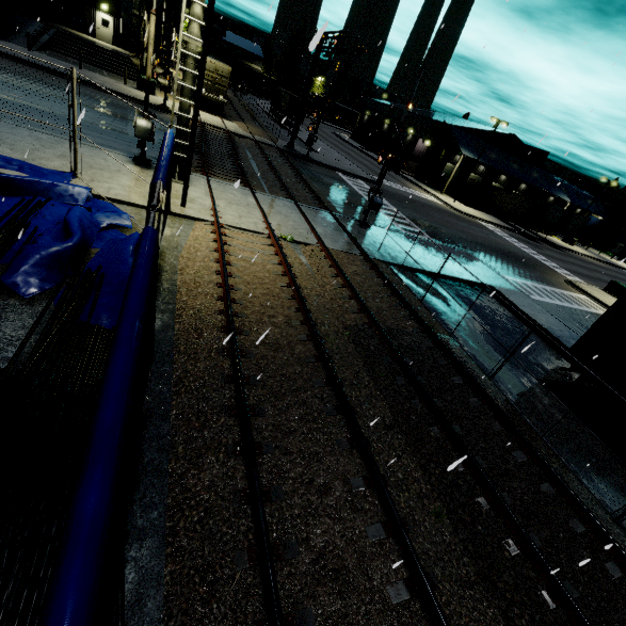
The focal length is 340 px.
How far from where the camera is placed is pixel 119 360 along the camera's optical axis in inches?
87.8

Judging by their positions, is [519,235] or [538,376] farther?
[519,235]

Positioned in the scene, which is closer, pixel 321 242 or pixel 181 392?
pixel 181 392

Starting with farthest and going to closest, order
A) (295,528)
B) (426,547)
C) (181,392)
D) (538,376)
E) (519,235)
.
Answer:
1. (519,235)
2. (538,376)
3. (181,392)
4. (426,547)
5. (295,528)

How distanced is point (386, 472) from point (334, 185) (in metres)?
25.2

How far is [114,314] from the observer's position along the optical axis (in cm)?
698

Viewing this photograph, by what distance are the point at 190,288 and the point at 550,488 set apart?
9.35 meters

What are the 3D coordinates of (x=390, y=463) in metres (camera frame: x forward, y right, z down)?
(6.17, 1.44, 2.78)

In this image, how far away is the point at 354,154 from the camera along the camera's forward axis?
5328 cm

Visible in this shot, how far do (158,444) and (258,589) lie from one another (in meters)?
2.47

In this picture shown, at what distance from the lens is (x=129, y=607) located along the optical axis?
361 centimetres

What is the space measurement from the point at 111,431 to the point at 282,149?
109ft

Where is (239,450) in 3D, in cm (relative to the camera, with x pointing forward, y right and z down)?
(529, -114, 215)

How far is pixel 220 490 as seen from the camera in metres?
4.78

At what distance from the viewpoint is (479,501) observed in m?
6.10

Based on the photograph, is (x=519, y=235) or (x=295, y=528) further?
(x=519, y=235)

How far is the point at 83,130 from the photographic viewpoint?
1674 cm

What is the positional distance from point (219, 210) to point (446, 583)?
13.1 metres

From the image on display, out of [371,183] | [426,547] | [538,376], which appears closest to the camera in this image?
[426,547]

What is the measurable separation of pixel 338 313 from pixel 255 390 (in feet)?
14.8

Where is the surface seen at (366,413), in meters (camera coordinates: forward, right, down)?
(7.03, 1.12, 2.10)

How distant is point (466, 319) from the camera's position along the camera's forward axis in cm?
1431

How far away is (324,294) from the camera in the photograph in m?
11.1
